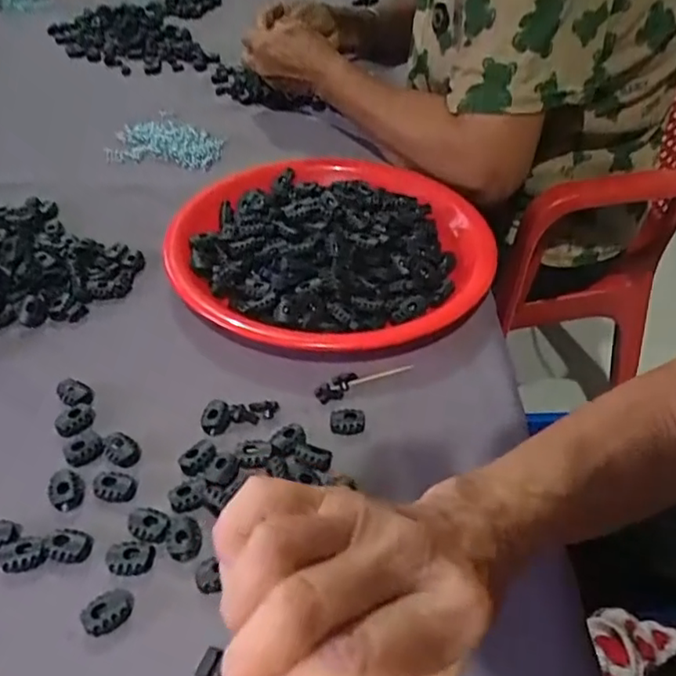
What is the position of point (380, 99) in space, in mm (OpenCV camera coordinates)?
(42, -235, 614)

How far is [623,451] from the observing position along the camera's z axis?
305mm

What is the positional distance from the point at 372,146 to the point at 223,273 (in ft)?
0.853

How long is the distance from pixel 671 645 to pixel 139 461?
35.6cm

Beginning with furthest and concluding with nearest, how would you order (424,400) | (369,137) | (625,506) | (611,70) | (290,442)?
(369,137) > (611,70) > (424,400) > (290,442) > (625,506)

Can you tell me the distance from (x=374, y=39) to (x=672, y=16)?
1.151 ft

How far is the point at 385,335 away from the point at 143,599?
21.4cm

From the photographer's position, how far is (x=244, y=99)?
2.445 ft

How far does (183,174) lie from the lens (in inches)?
23.91

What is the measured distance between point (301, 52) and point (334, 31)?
0.174 metres

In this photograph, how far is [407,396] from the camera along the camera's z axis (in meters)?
0.410

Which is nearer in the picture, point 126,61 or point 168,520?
point 168,520

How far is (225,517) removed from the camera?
0.221 metres

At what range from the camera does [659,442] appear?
0.308 metres

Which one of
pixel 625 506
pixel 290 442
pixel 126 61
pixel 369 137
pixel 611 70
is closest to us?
pixel 625 506

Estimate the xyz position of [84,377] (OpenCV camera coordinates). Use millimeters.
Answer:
(-166, 26, 409)

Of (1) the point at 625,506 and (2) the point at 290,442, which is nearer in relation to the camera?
(1) the point at 625,506

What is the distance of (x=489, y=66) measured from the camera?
533 millimetres

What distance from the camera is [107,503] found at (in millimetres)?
343

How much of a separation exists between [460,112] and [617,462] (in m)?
0.371

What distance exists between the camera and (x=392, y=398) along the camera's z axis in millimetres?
407

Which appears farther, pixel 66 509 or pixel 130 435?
pixel 130 435

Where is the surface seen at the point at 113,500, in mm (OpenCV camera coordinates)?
(-123, 89, 345)
